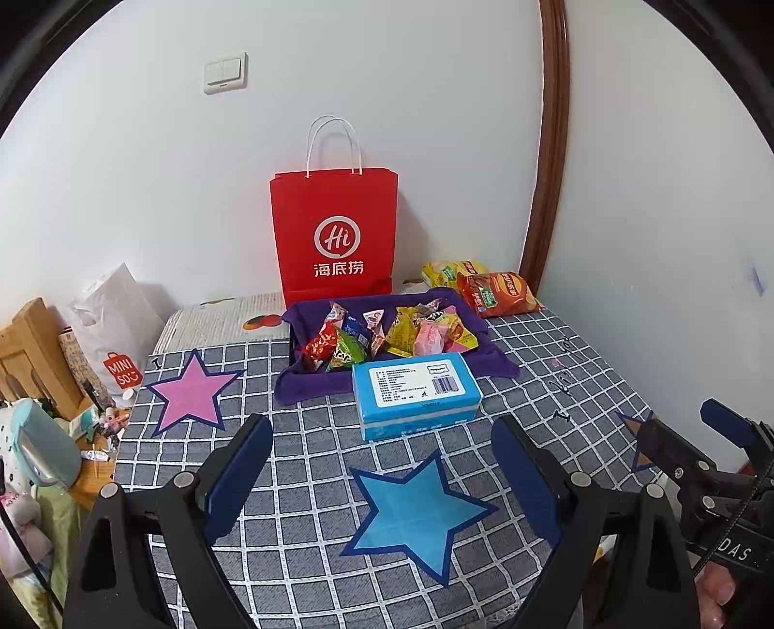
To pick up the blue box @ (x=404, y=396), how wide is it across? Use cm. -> ~9.8 cm.
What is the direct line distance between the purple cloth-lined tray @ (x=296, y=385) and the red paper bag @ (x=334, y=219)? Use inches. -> ~11.5 in.
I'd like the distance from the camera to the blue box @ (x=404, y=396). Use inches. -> ~13.9 in.
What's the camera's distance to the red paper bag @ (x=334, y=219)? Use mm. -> ~493 mm.
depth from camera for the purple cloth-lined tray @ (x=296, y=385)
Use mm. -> ~398 mm.
